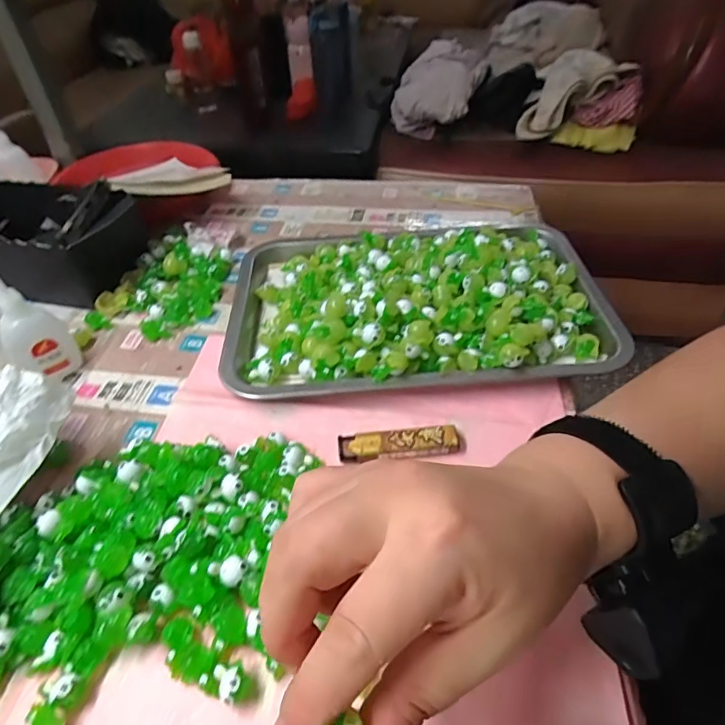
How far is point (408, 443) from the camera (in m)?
0.33
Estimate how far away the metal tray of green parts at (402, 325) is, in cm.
43.1
